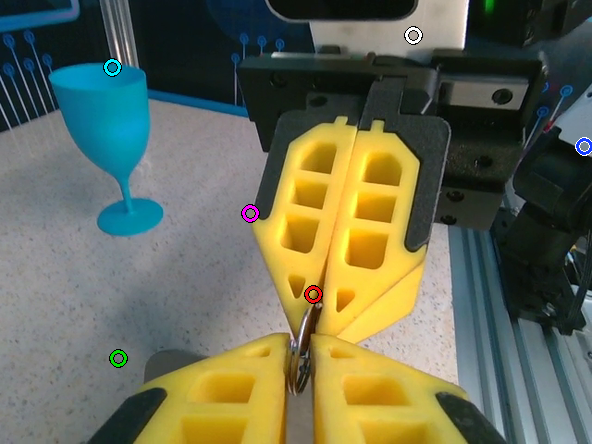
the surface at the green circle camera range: 0.29 m
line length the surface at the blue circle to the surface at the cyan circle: 0.46 m
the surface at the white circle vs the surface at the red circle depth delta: 0.02 m
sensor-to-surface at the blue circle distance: 0.33 m
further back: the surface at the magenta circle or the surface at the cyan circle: the surface at the magenta circle
